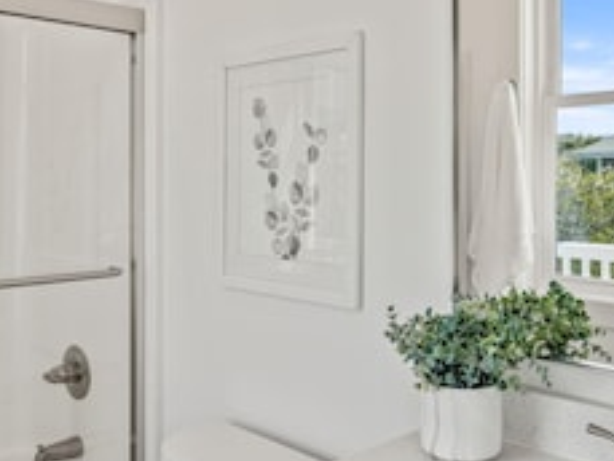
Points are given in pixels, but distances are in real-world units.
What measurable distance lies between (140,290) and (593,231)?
120 centimetres

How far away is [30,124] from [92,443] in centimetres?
81

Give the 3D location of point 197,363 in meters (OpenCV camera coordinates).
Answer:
(-0.27, 0.32, 1.85)

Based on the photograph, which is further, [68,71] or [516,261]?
[68,71]

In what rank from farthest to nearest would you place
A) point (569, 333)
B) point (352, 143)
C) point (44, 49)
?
point (44, 49), point (352, 143), point (569, 333)

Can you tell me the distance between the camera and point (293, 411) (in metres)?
1.60

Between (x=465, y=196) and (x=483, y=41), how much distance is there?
0.26 meters

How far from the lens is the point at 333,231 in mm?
1484

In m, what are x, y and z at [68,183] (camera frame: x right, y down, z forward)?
(-0.59, -0.12, 1.85)

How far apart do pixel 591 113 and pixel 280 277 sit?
73cm

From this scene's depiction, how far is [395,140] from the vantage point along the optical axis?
1378mm

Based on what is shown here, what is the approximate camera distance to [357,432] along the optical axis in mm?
1466

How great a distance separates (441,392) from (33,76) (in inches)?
47.3

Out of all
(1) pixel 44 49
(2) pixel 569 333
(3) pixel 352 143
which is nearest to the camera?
(2) pixel 569 333

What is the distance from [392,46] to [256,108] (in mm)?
386

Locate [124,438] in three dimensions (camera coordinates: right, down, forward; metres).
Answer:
(-0.47, 0.53, 1.98)

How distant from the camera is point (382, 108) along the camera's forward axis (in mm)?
1395

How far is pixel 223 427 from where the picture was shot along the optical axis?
1.67 m

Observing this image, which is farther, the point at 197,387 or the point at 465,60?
the point at 197,387

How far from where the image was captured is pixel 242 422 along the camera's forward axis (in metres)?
1.71

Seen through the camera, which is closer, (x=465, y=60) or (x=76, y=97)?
(x=465, y=60)

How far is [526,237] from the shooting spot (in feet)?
3.94

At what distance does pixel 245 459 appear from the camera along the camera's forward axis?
1.52 metres
